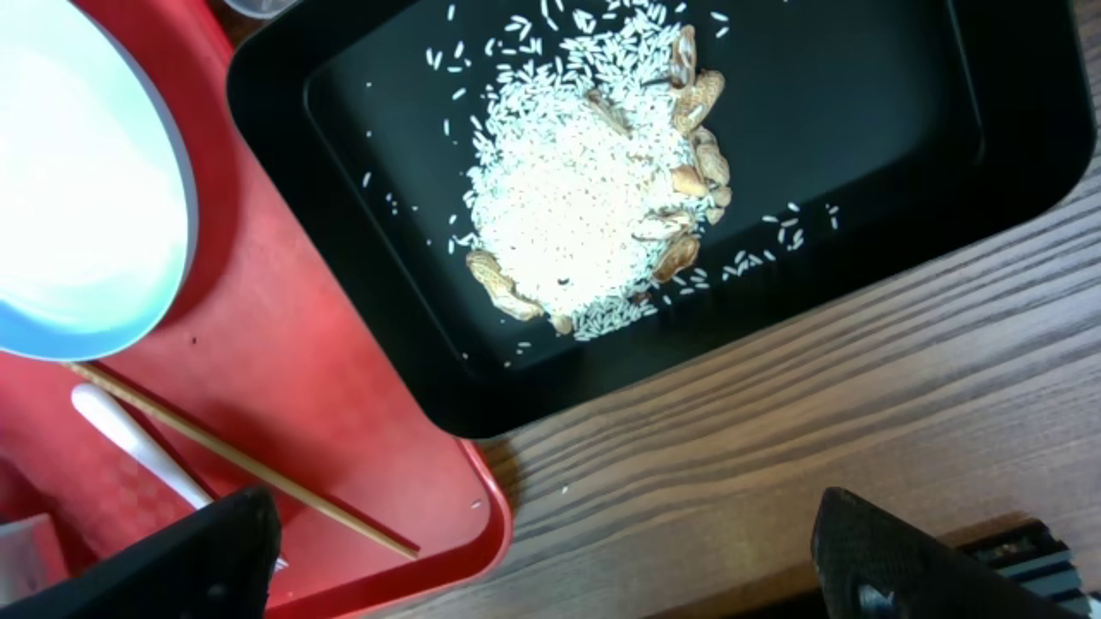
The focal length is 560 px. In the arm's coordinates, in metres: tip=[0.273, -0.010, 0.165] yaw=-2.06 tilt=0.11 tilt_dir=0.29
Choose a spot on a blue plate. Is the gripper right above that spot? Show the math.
Blue plate: pixel (69, 191)
Spot straight below the gripper: (576, 258)
Offset right in the image ≈ -0.244 m
Offset up in the image ≈ 0.025 m
Image right, in the arm's axes = (cos(yaw), sin(yaw)) = (cos(-2.06), sin(-2.06)) = (-0.470, -0.883)
Image up, in the arm's axes = (-sin(yaw), cos(yaw)) = (0.883, -0.470)
Move = offset right × image right + offset up × image up = -0.244 × (-0.470, -0.883) + 0.025 × (0.883, -0.470) = (0.137, 0.204) m
Target = tip + move = (0.273, -0.010) + (0.137, 0.204) = (0.410, 0.194) m
Distance to move = √(0.137² + 0.204²) = 0.246 m
Lined up (within 0.02 m)? 0.246 ≥ 0.02, so no
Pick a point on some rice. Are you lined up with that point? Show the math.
Rice: pixel (577, 207)
Spot straight below the gripper: (576, 258)
Offset right in the image ≈ 0.000 m
Offset up in the image ≈ 0.024 m
Image right, in the arm's axes = (cos(yaw), sin(yaw)) = (cos(-2.06), sin(-2.06)) = (-0.470, -0.883)
Image up, in the arm's axes = (-sin(yaw), cos(yaw)) = (0.883, -0.470)
Move = offset right × image right + offset up × image up = 0.000 × (-0.470, -0.883) + 0.024 × (0.883, -0.470) = (0.021, -0.011) m
Target = tip + move = (0.273, -0.010) + (0.021, -0.011) = (0.294, -0.021) m
Distance to move = √(0.021² + (-0.011)²) = 0.024 m
Lined up (within 0.02 m)? 0.024 ≥ 0.02, so no
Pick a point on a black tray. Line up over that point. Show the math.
Black tray: pixel (964, 157)
Spot straight below the gripper: (576, 258)
Offset right in the image ≈ 0.156 m
Offset up in the image ≈ 0.048 m
Image right, in the arm's axes = (cos(yaw), sin(yaw)) = (cos(-2.06), sin(-2.06)) = (-0.470, -0.883)
Image up, in the arm's axes = (-sin(yaw), cos(yaw)) = (0.883, -0.470)
Move = offset right × image right + offset up × image up = 0.156 × (-0.470, -0.883) + 0.048 × (0.883, -0.470) = (-0.031, -0.160) m
Target = tip + move = (0.273, -0.010) + (-0.031, -0.160) = (0.242, -0.170) m
Distance to move = √((-0.031)² + (-0.160)²) = 0.163 m
Lined up to begin with (within 0.02 m)? 0.163 ≥ 0.02, so no
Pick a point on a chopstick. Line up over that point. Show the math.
Chopstick: pixel (243, 465)
Spot straight below the gripper: (576, 258)
Offset right in the image ≈ -0.188 m
Offset up in the image ≈ -0.130 m
Image right, in the arm's axes = (cos(yaw), sin(yaw)) = (cos(-2.06), sin(-2.06)) = (-0.470, -0.883)
Image up, in the arm's axes = (-sin(yaw), cos(yaw)) = (0.883, -0.470)
Move = offset right × image right + offset up × image up = -0.188 × (-0.470, -0.883) + (-0.130) × (0.883, -0.470) = (-0.026, 0.227) m
Target = tip + move = (0.273, -0.010) + (-0.026, 0.227) = (0.247, 0.217) m
Distance to move = √((-0.026)² + 0.227²) = 0.228 m
Lined up to begin with (within 0.02 m)? 0.228 ≥ 0.02, so no
